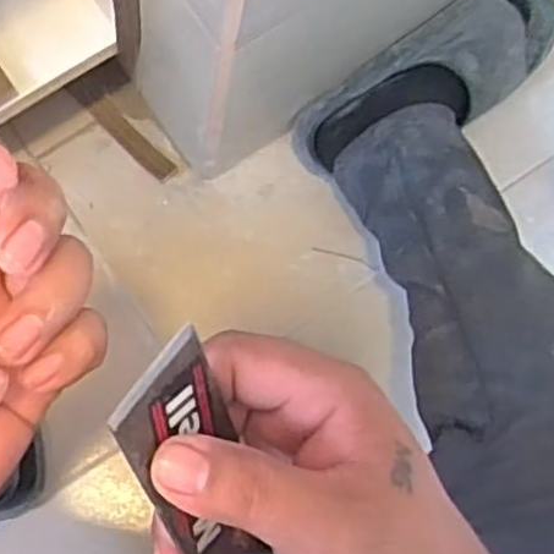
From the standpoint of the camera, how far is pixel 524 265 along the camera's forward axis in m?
0.672

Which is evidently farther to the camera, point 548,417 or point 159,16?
point 159,16

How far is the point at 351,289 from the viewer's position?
85.8cm

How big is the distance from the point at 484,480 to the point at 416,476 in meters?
0.281

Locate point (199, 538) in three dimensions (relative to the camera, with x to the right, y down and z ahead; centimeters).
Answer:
(-2.7, 9.0, 27.3)

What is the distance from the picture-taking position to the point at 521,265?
0.672 metres

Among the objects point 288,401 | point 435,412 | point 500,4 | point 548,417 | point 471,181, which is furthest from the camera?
point 500,4

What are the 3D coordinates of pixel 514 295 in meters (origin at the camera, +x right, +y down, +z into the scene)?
(0.179, 0.015, 0.645)

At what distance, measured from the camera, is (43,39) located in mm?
727

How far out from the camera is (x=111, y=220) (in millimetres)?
830

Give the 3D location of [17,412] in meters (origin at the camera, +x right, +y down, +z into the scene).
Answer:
(-0.086, 0.045, 0.256)

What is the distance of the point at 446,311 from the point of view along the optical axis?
2.100 feet

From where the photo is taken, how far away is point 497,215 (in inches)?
28.16

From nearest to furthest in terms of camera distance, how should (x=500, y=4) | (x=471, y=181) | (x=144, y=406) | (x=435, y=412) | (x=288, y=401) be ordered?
(x=144, y=406), (x=288, y=401), (x=435, y=412), (x=471, y=181), (x=500, y=4)

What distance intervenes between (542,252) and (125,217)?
438 mm

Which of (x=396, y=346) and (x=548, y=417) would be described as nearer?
(x=548, y=417)

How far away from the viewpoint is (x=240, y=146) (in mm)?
825

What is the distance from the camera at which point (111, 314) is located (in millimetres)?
805

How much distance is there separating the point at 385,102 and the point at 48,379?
611 millimetres

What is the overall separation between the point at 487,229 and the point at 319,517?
1.627ft

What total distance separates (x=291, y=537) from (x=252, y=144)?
0.647m

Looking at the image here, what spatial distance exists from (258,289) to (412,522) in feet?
1.875

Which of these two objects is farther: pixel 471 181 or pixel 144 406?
pixel 471 181
